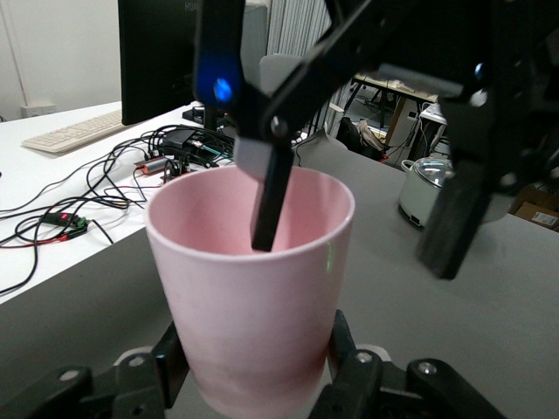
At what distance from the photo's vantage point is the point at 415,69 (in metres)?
0.121

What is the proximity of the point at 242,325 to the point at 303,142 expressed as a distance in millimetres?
1236

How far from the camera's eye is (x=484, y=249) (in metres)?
0.917

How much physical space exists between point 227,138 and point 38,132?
1.903ft

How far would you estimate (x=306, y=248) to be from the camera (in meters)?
0.085

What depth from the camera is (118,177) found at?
35.42 inches

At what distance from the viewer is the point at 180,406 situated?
1.508 feet

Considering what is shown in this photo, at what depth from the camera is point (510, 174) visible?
0.461ft

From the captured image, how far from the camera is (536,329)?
2.295ft

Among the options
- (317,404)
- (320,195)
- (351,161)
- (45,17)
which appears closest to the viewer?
(317,404)

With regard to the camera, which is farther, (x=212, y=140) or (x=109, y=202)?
(x=212, y=140)

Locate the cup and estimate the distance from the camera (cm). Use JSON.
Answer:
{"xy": [252, 297], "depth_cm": 8.9}

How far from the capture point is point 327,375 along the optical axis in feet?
0.929

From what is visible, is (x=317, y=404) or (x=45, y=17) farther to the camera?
(x=45, y=17)

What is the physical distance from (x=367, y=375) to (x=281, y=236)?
68 mm

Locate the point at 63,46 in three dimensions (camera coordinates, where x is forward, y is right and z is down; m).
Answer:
(2.018, -1.318, -1.003)

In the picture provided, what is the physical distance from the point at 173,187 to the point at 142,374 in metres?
0.062

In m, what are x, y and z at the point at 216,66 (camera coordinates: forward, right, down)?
(0.111, -0.022, -0.048)
